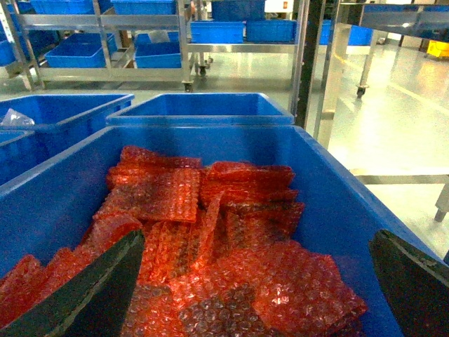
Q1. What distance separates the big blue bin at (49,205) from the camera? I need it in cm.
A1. 30.7

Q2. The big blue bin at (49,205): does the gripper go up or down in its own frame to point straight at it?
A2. down

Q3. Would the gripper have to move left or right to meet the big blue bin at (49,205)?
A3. left

